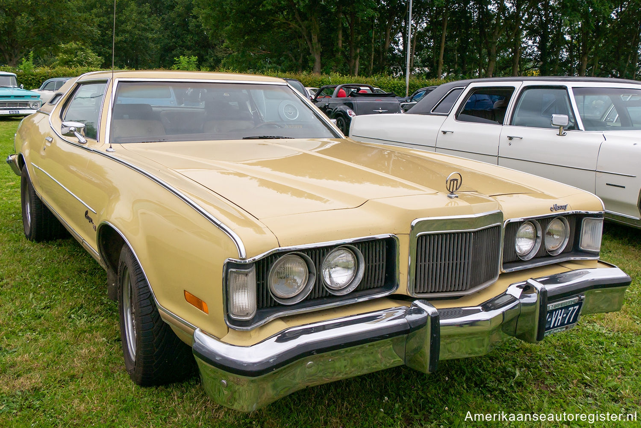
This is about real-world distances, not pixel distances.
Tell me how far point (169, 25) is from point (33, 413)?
55463 millimetres

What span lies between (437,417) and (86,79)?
3351mm

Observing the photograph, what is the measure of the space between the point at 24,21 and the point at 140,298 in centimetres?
3859

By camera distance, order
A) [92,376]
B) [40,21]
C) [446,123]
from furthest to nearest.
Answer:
1. [40,21]
2. [446,123]
3. [92,376]

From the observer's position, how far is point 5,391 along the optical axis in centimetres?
236

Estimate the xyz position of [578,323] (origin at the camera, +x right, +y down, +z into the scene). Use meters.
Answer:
(1.66, 0.70, 3.21)

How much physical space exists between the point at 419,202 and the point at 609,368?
63.4 inches

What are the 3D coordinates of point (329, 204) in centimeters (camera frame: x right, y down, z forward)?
(4, -4, 197)

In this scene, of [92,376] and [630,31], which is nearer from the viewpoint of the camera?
[92,376]

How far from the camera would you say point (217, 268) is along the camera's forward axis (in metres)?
1.68

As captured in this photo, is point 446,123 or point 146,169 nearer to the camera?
point 146,169

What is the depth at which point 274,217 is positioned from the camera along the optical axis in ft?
5.94

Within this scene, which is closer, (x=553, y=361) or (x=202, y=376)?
(x=202, y=376)

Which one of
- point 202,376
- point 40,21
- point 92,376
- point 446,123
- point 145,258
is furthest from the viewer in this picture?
point 40,21

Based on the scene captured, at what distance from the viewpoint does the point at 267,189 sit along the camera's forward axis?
2.14 m

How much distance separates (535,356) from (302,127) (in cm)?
211

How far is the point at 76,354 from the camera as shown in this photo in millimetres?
2695

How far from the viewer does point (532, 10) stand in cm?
3431

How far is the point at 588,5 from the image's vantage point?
29.6m

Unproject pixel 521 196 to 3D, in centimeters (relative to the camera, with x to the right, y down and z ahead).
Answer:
(98, -8, 242)

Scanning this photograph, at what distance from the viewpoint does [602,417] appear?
7.58 ft

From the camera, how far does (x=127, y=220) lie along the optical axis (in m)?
2.22

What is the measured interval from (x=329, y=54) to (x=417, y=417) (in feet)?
117
